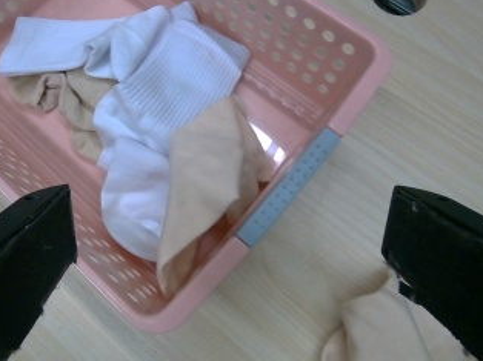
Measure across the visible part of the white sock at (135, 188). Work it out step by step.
Physical span ~ 7.3 cm
Opposite edges: (124, 247), (144, 146)
Apparent span = sqrt((144 - 124)**2 + (247 - 146)**2) = 103 px
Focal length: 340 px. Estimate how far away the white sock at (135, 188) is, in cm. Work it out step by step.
Distance from the camera = focal length * physical span / apparent span = 340 * 7.3 / 103 = 24.1 cm
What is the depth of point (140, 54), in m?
0.25
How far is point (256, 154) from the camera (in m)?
0.24
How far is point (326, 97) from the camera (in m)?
0.26
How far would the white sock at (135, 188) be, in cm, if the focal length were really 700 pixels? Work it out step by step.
Distance from the camera = focal length * physical span / apparent span = 700 * 7.3 / 103 = 49.6 cm
